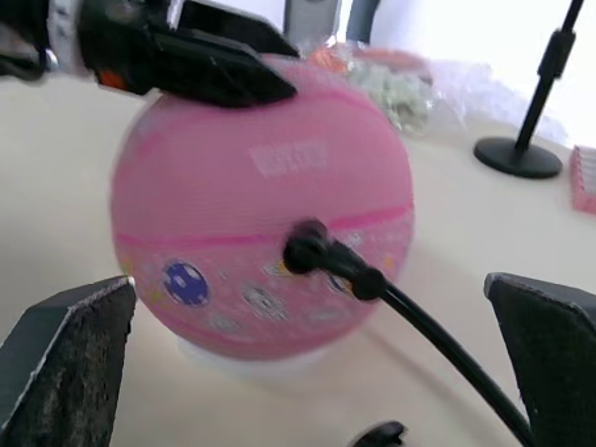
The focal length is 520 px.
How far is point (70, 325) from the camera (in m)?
0.073
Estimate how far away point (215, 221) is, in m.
0.244
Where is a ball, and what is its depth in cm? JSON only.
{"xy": [213, 184], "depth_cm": 24.3}
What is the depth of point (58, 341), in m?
0.069
